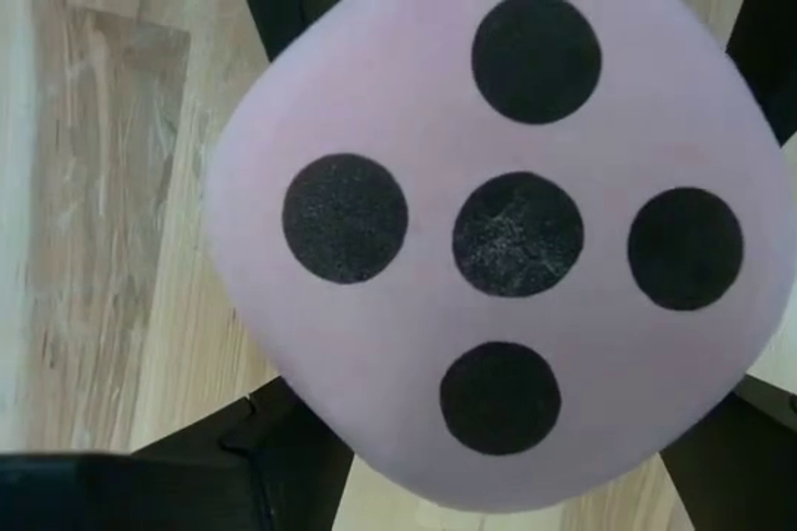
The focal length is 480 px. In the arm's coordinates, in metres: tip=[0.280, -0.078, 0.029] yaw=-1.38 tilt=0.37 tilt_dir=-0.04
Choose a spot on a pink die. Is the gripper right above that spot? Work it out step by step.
Pink die: at (502, 229)
Where the gripper would land: (509, 353)
Error right in the picture: about -0.010 m
Error up in the picture: about 0.024 m
Picture right, in the arm's axes = (cos(yaw), sin(yaw)) = (cos(-1.38), sin(-1.38)) = (0.190, -0.982)
Picture up, in the arm's axes = (-sin(yaw), cos(yaw)) = (0.982, 0.190)
Move = error right * picture right + error up * picture up = -0.010 * (0.190, -0.982) + 0.024 * (0.982, 0.190) = (0.022, 0.014) m
Target = tip + move = (0.280, -0.078) + (0.022, 0.014) = (0.302, -0.064) m
Length of the move = sqrt(0.022^2 + 0.014^2) = 0.026 m
Lined up (within 0.02 m)? 0.026 >= 0.02, so no
